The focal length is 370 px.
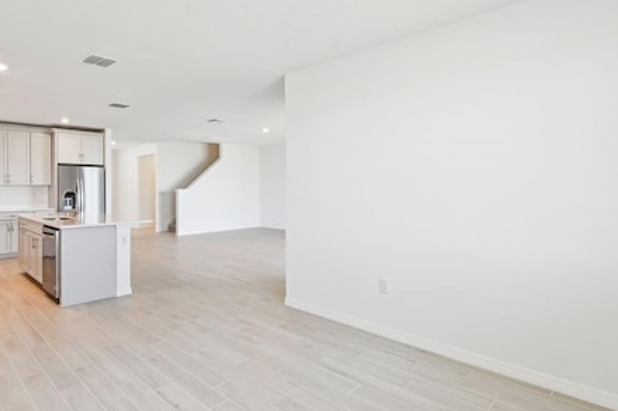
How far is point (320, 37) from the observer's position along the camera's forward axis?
304 cm

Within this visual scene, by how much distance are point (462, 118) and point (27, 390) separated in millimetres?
3553

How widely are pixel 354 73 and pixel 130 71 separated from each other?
227 centimetres

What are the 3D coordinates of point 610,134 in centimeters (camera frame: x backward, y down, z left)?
(-249, -43, -175)

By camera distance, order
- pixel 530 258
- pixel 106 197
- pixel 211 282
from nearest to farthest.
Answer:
pixel 530 258 → pixel 211 282 → pixel 106 197

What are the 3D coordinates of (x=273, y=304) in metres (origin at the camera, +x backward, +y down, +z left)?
(-4.14, 1.09, 0.42)

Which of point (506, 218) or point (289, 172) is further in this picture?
point (289, 172)

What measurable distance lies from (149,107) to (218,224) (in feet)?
16.8

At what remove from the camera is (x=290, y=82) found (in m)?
3.98

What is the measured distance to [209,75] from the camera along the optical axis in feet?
12.7

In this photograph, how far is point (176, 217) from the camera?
30.6 ft

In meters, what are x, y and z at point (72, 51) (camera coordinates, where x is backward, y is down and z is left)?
(-2.98, -1.38, 2.11)

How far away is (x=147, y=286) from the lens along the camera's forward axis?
4.65m

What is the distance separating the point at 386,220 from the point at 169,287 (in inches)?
115

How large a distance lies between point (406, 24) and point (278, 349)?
2.73 meters

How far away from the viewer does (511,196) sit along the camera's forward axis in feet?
9.22

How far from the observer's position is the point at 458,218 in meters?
3.03

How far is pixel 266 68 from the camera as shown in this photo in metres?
3.75

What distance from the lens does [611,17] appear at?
2.46 meters

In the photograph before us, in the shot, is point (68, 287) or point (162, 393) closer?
point (162, 393)

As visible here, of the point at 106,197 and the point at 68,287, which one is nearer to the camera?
the point at 68,287

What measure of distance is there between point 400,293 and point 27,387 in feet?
9.35

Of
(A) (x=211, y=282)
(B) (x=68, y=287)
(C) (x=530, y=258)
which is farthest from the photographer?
(A) (x=211, y=282)
